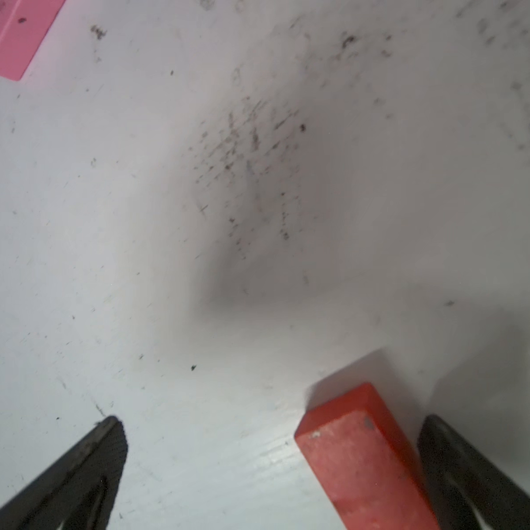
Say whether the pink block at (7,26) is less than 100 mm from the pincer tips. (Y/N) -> N
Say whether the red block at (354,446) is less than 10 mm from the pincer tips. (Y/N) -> N
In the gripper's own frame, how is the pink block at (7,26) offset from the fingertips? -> left: 121 mm, up: 117 mm, forward: 100 mm
